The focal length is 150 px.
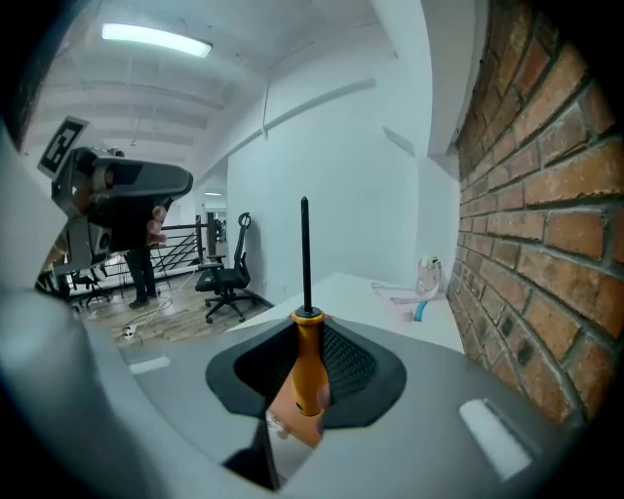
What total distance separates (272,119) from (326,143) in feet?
2.617

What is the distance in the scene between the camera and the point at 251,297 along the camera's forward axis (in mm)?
1844

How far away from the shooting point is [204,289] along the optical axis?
49.64 inches

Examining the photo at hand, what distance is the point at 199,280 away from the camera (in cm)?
135.1

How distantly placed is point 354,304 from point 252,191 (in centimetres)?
165.2

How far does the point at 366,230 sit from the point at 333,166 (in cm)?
52.3

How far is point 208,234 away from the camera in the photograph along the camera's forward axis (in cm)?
292.4

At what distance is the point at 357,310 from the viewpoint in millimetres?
490

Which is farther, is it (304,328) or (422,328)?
(422,328)

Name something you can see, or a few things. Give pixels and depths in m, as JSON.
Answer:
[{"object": "screwdriver", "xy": [307, 364], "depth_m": 0.097}]

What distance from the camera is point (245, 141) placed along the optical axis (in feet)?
5.232

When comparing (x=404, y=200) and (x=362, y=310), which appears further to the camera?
(x=404, y=200)

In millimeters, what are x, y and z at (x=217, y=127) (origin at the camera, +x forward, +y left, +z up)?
(2104, 1812, 2334)

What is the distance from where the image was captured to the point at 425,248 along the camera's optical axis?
23.80 inches

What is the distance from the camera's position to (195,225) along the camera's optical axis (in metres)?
2.687

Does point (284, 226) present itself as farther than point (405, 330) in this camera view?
Yes

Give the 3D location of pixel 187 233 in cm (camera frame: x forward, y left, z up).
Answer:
(291.6, 295.6, 31.1)

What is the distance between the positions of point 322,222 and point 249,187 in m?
1.141
